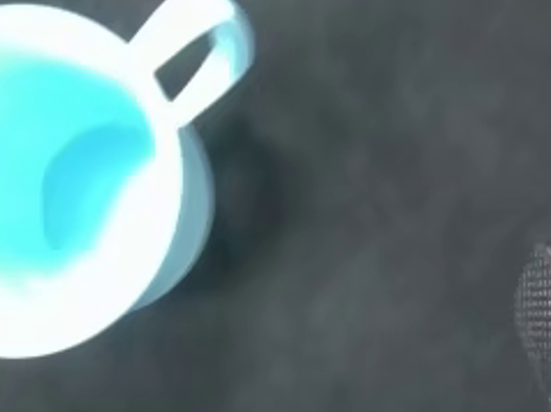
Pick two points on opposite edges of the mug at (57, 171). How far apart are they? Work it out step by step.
Real size ~ 7.6 cm
Edge pixels: (34, 5), (81, 340)
Apparent size = sqrt((81 - 34)**2 + (340 - 5)**2) = 338 px
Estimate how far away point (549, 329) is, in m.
0.12
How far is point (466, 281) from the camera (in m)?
0.25
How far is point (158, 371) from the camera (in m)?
0.27
